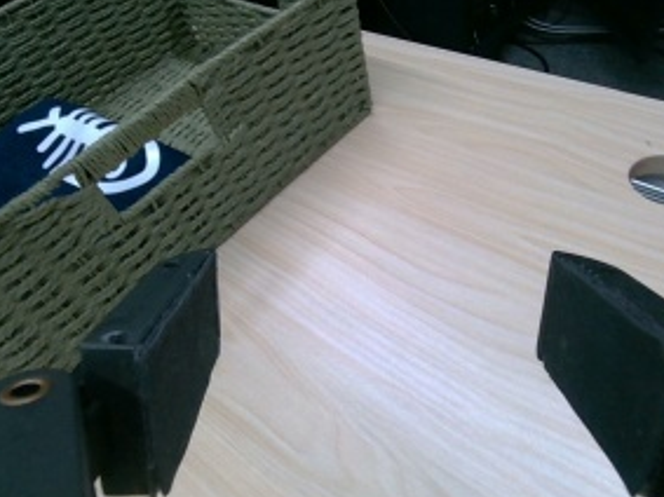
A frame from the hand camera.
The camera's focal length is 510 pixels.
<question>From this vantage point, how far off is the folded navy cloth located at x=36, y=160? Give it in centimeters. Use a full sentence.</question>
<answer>From the viewpoint of this photo, the folded navy cloth located at x=36, y=160 is 40.4 centimeters away.</answer>
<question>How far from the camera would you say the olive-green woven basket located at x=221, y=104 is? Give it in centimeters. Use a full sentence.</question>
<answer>From where the picture was taken, the olive-green woven basket located at x=221, y=104 is about 32.6 centimeters away.</answer>
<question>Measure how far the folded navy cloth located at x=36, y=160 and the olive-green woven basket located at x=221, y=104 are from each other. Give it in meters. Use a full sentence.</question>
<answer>The folded navy cloth located at x=36, y=160 and the olive-green woven basket located at x=221, y=104 sit about 0.185 meters from each other.</answer>
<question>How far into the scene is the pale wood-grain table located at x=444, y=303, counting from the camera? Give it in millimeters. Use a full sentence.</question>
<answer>The distance from the camera to the pale wood-grain table located at x=444, y=303 is 316 millimeters.</answer>
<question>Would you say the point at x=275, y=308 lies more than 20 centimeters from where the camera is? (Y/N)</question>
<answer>Y</answer>
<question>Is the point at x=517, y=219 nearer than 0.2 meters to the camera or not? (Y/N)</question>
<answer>N</answer>
